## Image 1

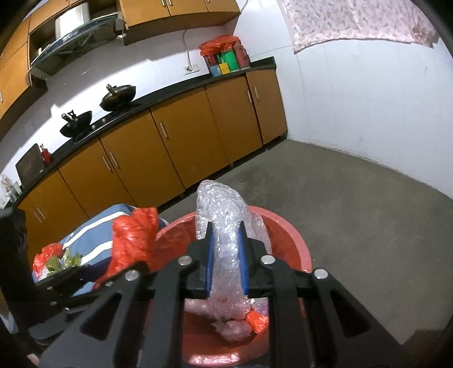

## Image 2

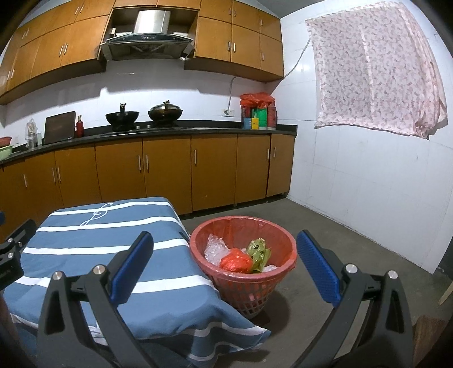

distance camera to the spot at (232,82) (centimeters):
184
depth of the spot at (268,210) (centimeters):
169
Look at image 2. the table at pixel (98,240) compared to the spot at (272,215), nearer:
table at pixel (98,240)
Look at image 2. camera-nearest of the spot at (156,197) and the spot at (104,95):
spot at (156,197)
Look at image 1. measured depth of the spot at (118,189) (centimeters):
101
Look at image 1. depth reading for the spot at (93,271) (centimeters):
13
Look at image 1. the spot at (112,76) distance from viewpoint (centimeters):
110
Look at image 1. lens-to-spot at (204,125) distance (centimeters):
118
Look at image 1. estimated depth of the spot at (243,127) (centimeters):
135
